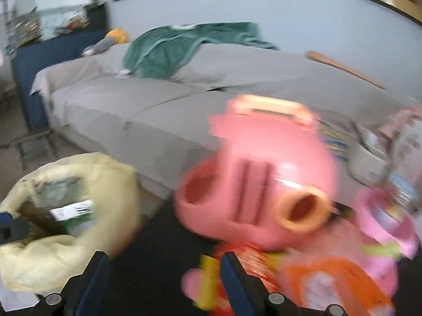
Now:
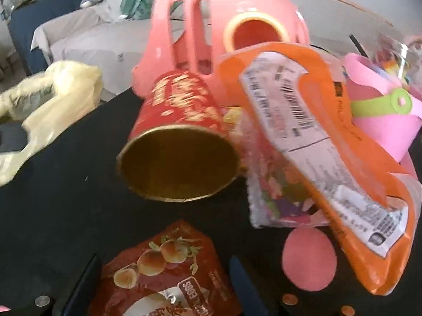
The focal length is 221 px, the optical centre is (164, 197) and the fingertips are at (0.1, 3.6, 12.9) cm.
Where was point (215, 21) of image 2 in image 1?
[274, 192]
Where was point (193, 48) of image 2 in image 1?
[250, 211]
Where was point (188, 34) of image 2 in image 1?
[248, 199]
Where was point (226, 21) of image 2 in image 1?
[282, 193]
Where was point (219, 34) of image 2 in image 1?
[274, 204]
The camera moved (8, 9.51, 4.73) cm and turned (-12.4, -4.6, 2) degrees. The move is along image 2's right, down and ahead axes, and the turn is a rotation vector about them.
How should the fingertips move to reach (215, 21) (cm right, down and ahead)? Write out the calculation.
In image 1: (274, 192)
Lens distortion: too large to triangulate
Estimated depth ≈ 13.5 cm
Right of the camera ≈ 4.2 cm
Down from the camera ≈ -14.6 cm
From the fingertips = (right, down, depth) - fingertips = (4.2, -14.6, 13.5) - (0.1, 3.6, 12.9) = (4.1, -18.2, 0.6) cm
Between the fingers? no
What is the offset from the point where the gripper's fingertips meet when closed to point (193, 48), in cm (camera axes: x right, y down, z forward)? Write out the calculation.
In image 1: (250, 211)
Lens distortion: too large to triangulate
Estimated depth ≈ 16.1 cm
Right of the camera ≈ 2.5 cm
Down from the camera ≈ -13.2 cm
From the fingertips = (right, down, depth) - fingertips = (2.5, -13.2, 16.1) - (0.1, 3.6, 12.9) = (2.4, -16.8, 3.2) cm
Between the fingers? no
